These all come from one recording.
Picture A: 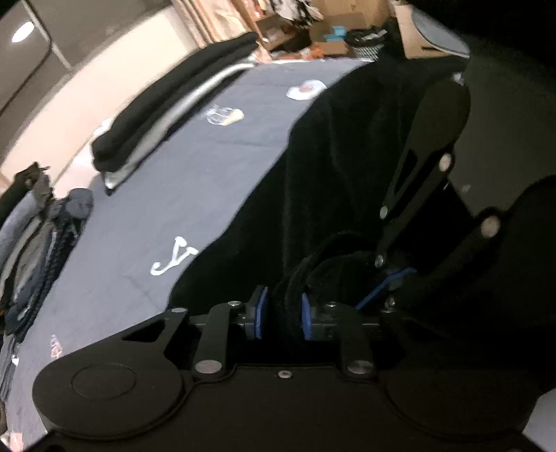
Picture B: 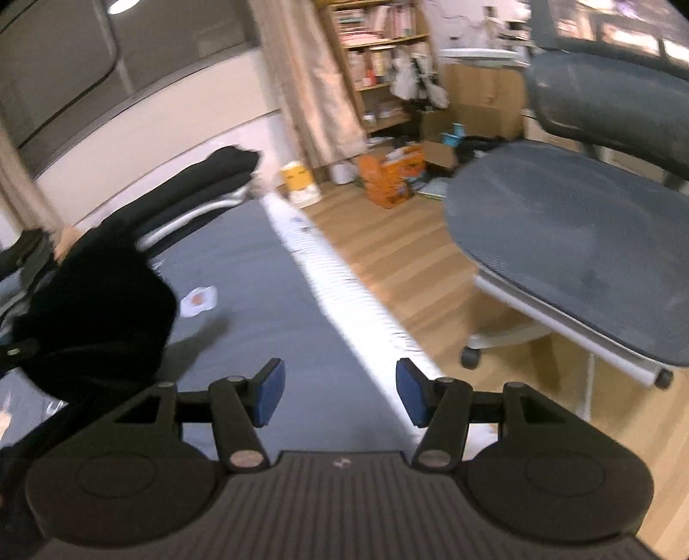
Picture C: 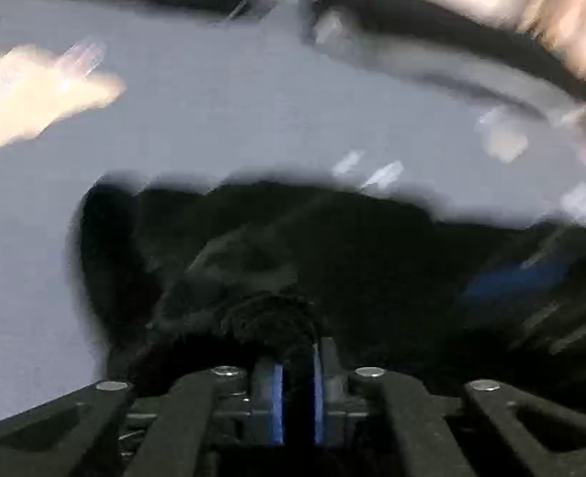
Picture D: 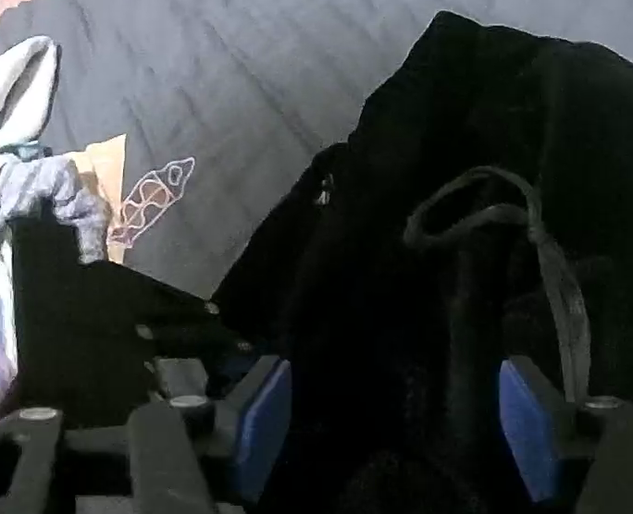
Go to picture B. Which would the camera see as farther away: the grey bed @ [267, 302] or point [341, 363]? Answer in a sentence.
Comparing the grey bed @ [267, 302] with point [341, 363], the object at greater depth is the grey bed @ [267, 302].
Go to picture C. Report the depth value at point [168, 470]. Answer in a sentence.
The distance from the camera to point [168, 470] is 6.9 centimeters.
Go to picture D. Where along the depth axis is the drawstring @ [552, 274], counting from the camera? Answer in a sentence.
The scene depth at the drawstring @ [552, 274] is 35.9 centimeters.
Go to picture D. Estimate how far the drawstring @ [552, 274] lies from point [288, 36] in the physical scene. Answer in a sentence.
Point [288, 36] and the drawstring @ [552, 274] are 32.8 centimeters apart.
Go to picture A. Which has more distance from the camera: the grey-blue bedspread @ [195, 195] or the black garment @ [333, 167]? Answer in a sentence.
In terms of distance to the camera, between the black garment @ [333, 167] and the grey-blue bedspread @ [195, 195] the larger belongs to the grey-blue bedspread.
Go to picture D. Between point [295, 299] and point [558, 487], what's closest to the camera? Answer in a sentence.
Of point [295, 299] and point [558, 487], the camera is closer to point [558, 487].
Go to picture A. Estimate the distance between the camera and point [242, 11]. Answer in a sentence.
As far as I can tell, point [242, 11] is 123.0 centimeters from the camera.
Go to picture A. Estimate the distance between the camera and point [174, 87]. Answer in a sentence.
The scene depth at point [174, 87] is 51.2 centimeters.
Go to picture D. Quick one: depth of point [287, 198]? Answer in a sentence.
Relative to the camera, point [287, 198] sits at a depth of 47.9 centimeters.
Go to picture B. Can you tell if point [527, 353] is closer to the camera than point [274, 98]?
yes
